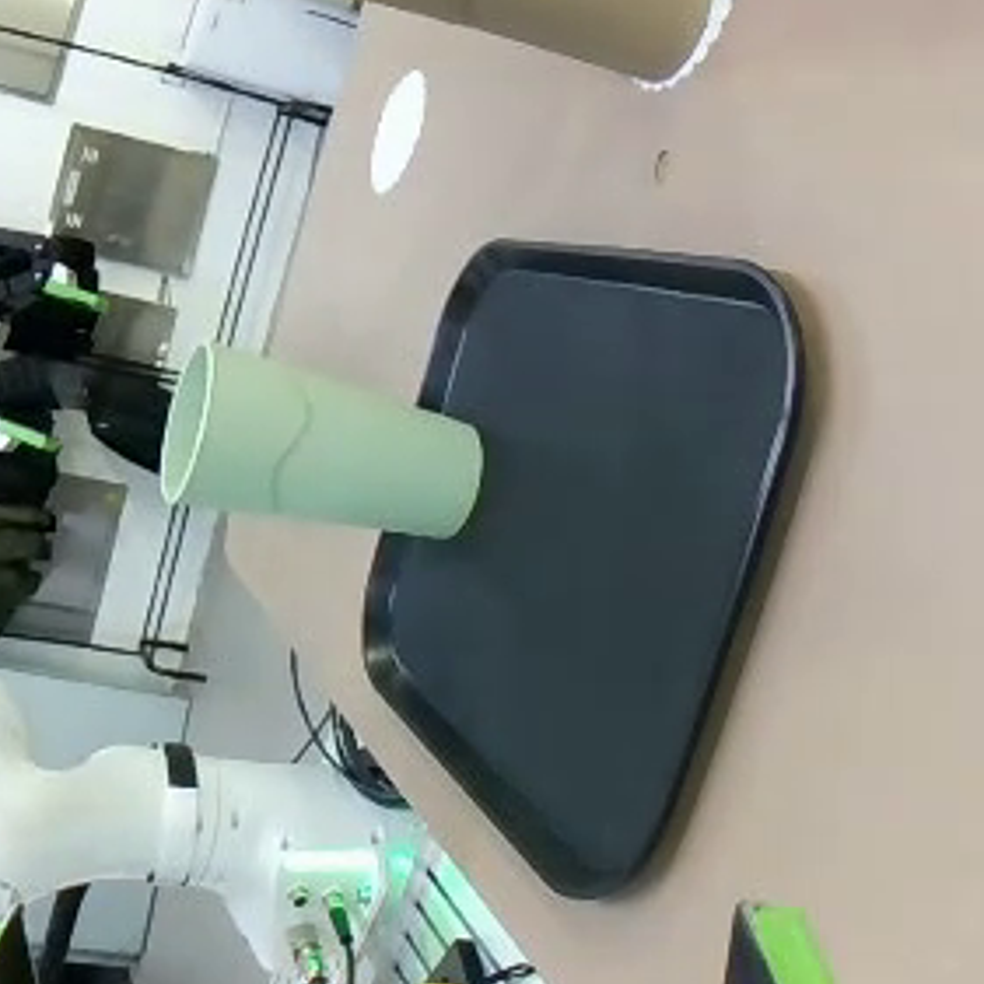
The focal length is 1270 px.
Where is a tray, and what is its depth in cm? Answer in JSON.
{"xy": [548, 646], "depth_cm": 58.2}
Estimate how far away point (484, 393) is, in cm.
69.3
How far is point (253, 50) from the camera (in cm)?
396.6
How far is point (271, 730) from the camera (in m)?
3.56
